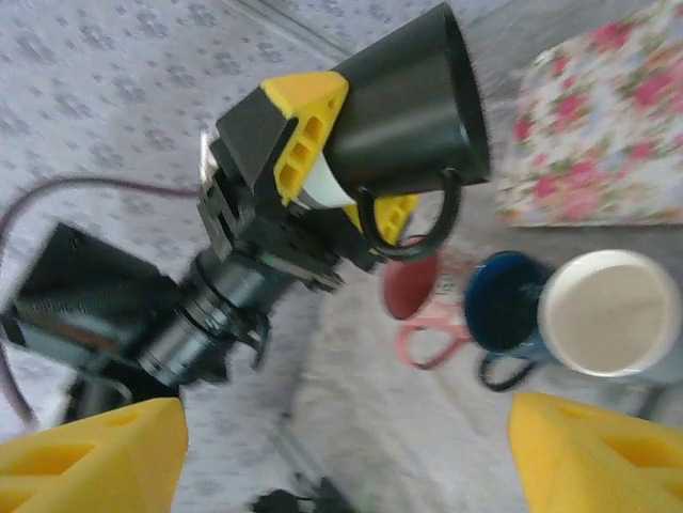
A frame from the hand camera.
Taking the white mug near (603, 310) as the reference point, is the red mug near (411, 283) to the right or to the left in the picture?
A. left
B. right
A
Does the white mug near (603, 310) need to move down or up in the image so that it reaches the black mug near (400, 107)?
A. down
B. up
B
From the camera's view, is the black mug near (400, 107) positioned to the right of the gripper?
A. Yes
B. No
A
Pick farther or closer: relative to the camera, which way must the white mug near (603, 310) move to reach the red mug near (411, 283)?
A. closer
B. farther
B
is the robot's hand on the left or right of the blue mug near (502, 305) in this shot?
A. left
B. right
A
